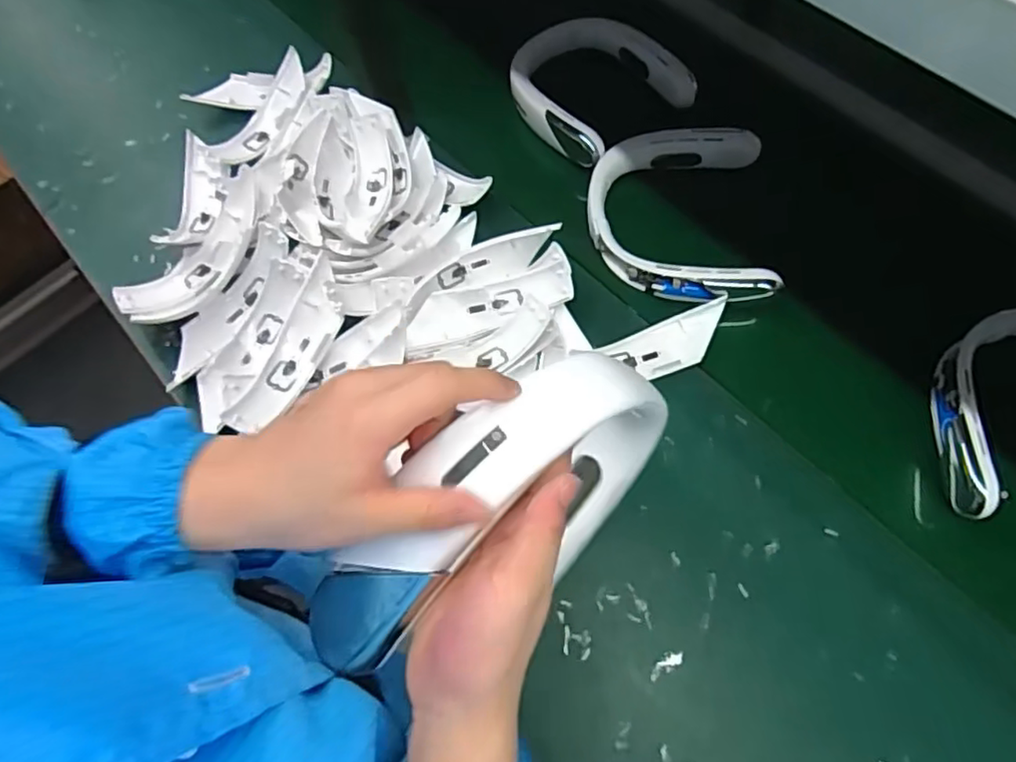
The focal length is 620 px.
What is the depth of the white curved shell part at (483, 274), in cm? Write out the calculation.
Edge pixels: (416, 291), (560, 230)
Actual span ≈ 16.3 cm
Apparent span = √((560 - 416)² + (291 - 230)²) = 156 px
Depth = focal length · actual span / apparent span = 620 · 16.3 / 156 = 64.8 cm
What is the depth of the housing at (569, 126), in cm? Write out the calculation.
Edge pixels: (529, 128), (662, 46)
Actual span ≈ 20.0 cm
Apparent span = √((662 - 529)² + (128 - 46)²) = 156 px
Depth = focal length · actual span / apparent span = 620 · 20.0 / 156 = 79.5 cm
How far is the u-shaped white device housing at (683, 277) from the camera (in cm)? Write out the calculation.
Edge pixels: (593, 167), (783, 286)
Actual span ≈ 25.0 cm
Apparent span = √((783 - 593)² + (286 - 167)²) = 224 px
Depth = focal length · actual span / apparent span = 620 · 25.0 / 224 = 69.2 cm
